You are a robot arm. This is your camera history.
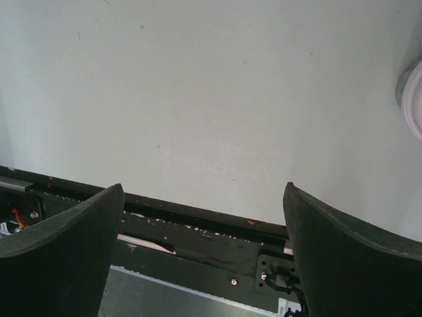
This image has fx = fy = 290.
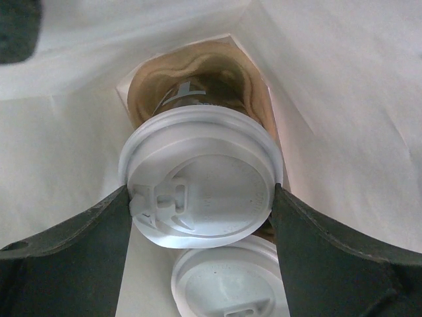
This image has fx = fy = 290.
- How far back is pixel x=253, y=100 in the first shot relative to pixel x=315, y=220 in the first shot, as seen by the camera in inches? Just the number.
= 9.6
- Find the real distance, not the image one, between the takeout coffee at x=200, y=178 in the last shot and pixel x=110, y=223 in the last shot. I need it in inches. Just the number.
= 1.9
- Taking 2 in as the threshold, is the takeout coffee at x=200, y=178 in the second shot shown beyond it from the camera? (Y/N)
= Y.
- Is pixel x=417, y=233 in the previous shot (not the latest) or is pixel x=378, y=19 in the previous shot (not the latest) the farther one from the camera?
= pixel x=417, y=233 in the previous shot (not the latest)
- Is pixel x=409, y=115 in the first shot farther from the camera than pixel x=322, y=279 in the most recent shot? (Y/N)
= Y.
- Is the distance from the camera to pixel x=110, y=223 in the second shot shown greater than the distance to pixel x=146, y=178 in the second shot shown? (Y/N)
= N.
